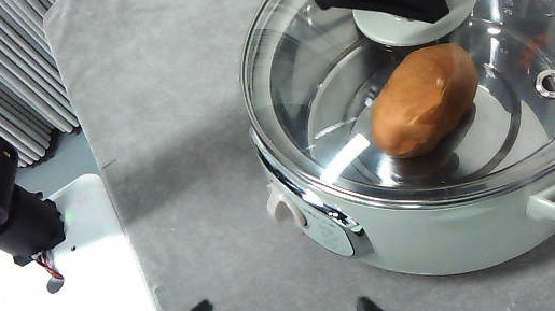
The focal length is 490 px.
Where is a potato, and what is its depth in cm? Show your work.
Position in the image: (428, 95)
Edges: (384, 150), (463, 49)
Size in the image = sqrt((463 - 384)^2 + (150 - 49)^2) = 128 px
Actual size: about 8.9 cm
Distance = focal length * actual size / size in the image = 490 * 8.9 / 128 = 34.1 cm
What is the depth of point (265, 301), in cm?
40.9
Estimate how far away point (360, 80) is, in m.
0.431
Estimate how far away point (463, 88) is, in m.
0.344
